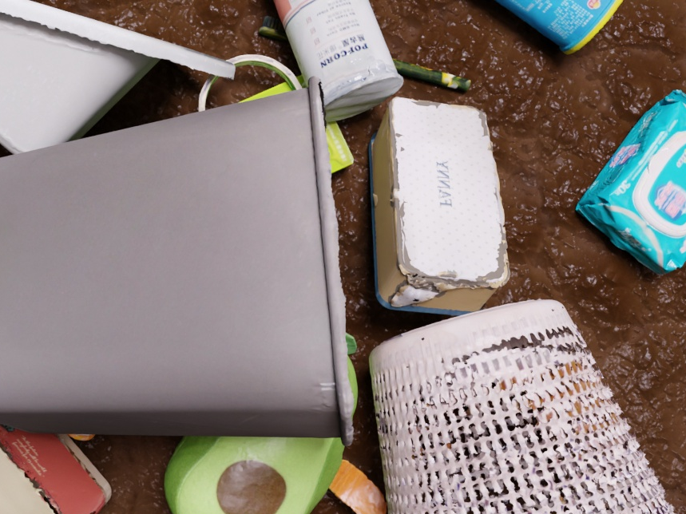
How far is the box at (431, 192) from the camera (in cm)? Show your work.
Edges: (434, 101), (443, 315)
True size ~ 16.6 cm
Size in the image = sqrt((443 - 434)**2 + (315 - 101)**2) = 214 px
Focal length ~ 730 px
Depth = focal length * true size / size in the image = 730 * 16.6 / 214 = 56.6 cm
